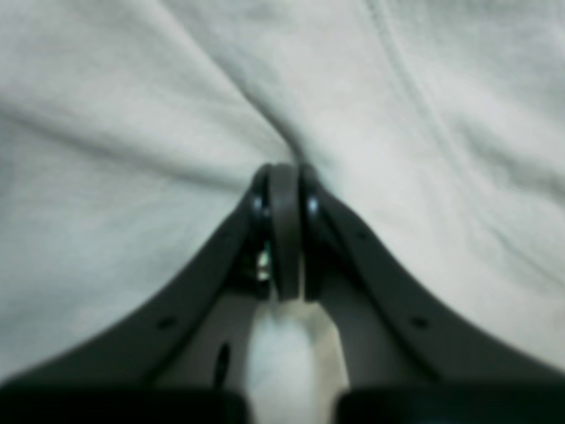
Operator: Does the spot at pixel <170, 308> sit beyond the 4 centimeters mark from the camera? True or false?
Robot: true
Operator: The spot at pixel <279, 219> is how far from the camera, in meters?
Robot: 0.092 meters
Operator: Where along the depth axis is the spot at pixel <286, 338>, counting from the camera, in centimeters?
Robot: 12.2 centimeters
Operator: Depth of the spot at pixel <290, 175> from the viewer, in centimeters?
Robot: 9.9 centimeters
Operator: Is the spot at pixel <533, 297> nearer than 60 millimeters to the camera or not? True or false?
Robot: false
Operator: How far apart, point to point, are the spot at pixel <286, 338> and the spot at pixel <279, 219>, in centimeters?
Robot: 5.4 centimeters
